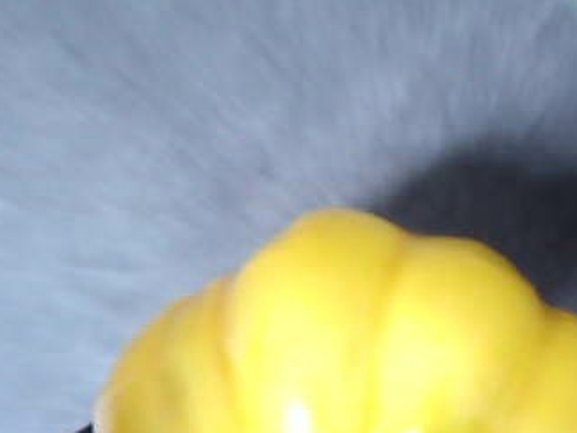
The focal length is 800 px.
Find out if the point at <430, 257> is farther than 4.2 centimeters from the camera
Return a boolean.
True

The point at <79, 228> or the point at <570, 9>, farther from camera? Answer in a sentence.
Of the point at <79, 228> and the point at <570, 9>, the one farther from the camera is the point at <79, 228>.

Please determine how far apart the point at <570, 9> and the point at <145, 309> are. Answer in a sentence.
The distance of the point at <570, 9> from the point at <145, 309> is about 10.2 centimeters.

